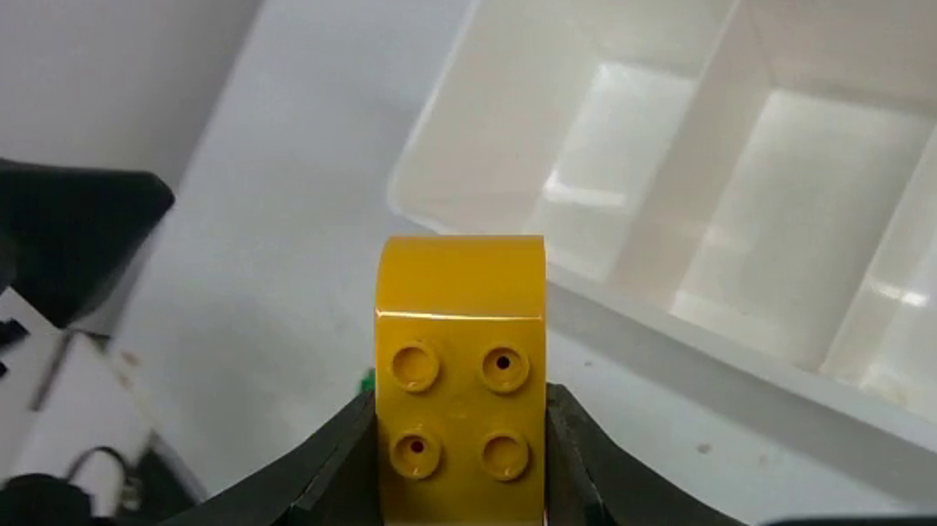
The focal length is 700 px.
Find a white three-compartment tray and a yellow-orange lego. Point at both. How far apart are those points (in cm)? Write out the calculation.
White three-compartment tray: at (771, 139), depth ≈ 31.0 cm
Yellow-orange lego: at (458, 298), depth ≈ 12.8 cm
Offset across the image ≈ 15.1 cm
Depth offset = 31.0 - 12.8 = 18.2 cm
Straight-line distance = √(offset across the image² + depth offset²) = √(15.1² + 18.2²) = 23.6 cm
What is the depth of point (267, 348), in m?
0.499
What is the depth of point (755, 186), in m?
0.309
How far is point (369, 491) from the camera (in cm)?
11.8
